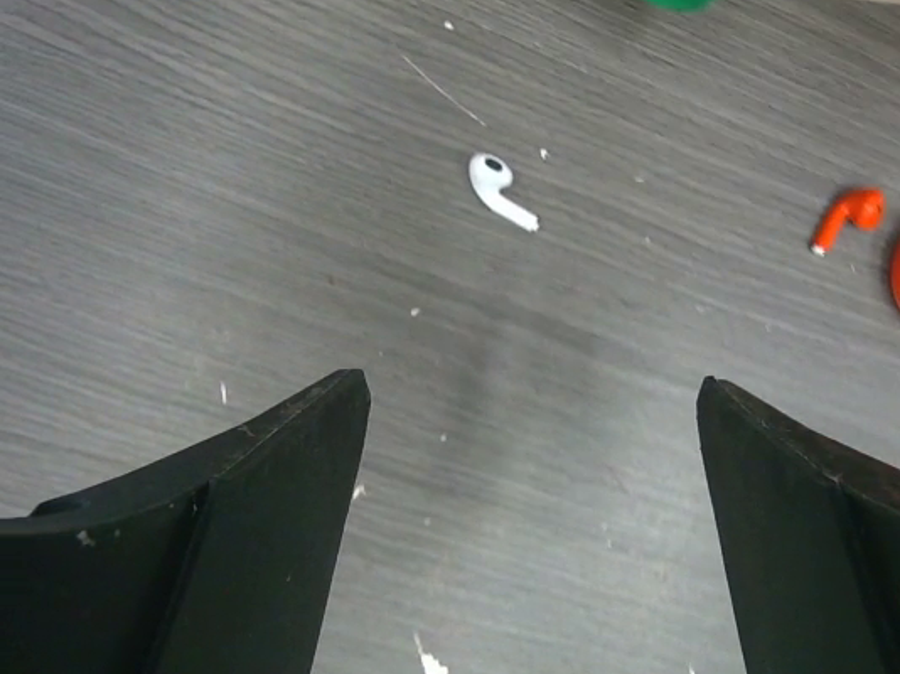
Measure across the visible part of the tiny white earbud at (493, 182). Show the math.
Actual size ≈ 2.8 cm
Opposite edges: (477, 153), (517, 225)
Size in pixels = sqrt((517 - 477)^2 + (225 - 153)^2) = 82 px
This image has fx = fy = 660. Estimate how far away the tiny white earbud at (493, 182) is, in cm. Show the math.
Depth = focal length * actual size / size in pixels = 660 * 2.8 / 82 = 22.5 cm
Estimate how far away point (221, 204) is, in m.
0.220
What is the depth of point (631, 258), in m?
0.242
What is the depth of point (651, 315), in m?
0.243
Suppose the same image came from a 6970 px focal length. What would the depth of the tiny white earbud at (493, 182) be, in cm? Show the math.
Depth = focal length * actual size / size in pixels = 6970 * 2.8 / 82 = 238.0 cm
